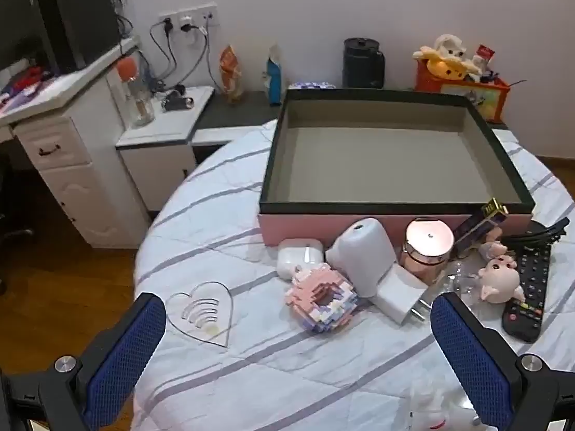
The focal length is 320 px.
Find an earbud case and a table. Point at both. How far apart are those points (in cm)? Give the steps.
Earbud case: at (298, 257), depth: about 29.2 cm
Table: at (303, 405), depth: about 20.8 cm
Difference in the image plane: about 10.4 cm
Depth difference = 29.2 - 20.8 = 8.4 cm
Total distance = sqrt(difference in the image plane^2 + depth difference^2) = sqrt(10.4^2 + 8.4^2) = 13.4 cm
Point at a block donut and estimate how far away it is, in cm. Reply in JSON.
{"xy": [324, 300], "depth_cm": 25.7}
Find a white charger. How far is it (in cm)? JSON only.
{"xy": [401, 293], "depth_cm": 25.6}
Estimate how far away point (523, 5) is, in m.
0.883
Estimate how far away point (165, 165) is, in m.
1.088
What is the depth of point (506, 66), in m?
1.095
